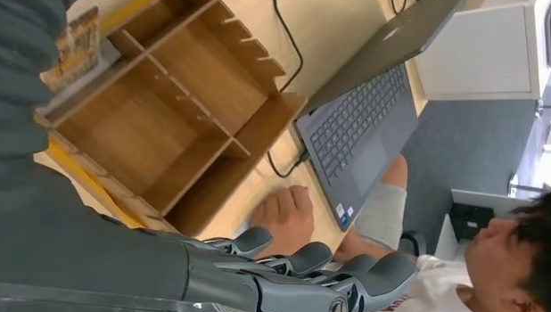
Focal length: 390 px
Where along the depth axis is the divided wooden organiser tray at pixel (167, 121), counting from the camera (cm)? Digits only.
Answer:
39.6
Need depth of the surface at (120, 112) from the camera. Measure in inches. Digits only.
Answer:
14.6
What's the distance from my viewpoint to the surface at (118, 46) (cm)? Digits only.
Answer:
35.6
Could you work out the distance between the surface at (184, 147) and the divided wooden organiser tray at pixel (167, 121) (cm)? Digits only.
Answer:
3.1
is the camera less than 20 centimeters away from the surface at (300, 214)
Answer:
nope
